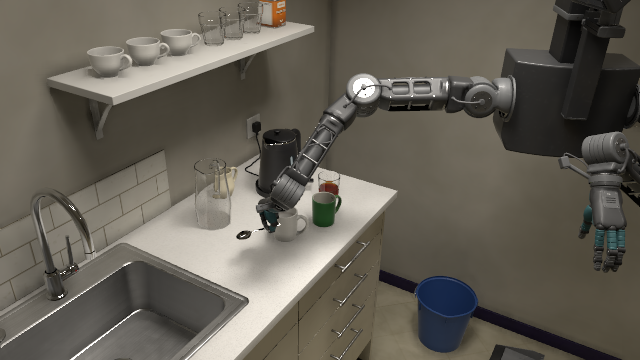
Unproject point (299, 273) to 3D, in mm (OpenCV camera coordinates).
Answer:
(-60, 275, 1586)

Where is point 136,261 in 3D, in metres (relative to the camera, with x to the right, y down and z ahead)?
(-0.548, 0.244, 1.614)

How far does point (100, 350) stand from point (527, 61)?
1430mm

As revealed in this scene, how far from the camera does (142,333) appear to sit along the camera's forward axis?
5.218 ft

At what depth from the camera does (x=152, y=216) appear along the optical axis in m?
1.81

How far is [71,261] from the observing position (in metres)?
1.48

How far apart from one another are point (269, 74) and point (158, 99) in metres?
0.60

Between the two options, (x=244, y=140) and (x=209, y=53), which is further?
(x=244, y=140)

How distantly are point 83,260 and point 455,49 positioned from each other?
1632 millimetres

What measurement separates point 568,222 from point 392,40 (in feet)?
3.59

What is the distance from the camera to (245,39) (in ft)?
5.71

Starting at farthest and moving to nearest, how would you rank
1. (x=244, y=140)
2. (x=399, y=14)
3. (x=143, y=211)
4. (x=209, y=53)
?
1. (x=399, y=14)
2. (x=244, y=140)
3. (x=143, y=211)
4. (x=209, y=53)

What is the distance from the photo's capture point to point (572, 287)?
2.42m

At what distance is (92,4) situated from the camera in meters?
1.41

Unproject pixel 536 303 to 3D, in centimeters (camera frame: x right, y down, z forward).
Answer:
(102.2, 58.3, 255.0)

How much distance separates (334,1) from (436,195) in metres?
1.02

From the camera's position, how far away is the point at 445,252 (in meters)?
2.70

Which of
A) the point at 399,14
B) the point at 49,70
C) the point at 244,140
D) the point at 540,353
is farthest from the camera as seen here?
the point at 540,353

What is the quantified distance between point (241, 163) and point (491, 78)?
42.81 inches

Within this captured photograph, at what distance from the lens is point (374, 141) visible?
265.2 cm

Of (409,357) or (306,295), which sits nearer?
(306,295)

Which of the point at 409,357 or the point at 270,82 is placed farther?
the point at 409,357

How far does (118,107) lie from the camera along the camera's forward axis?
5.171 feet
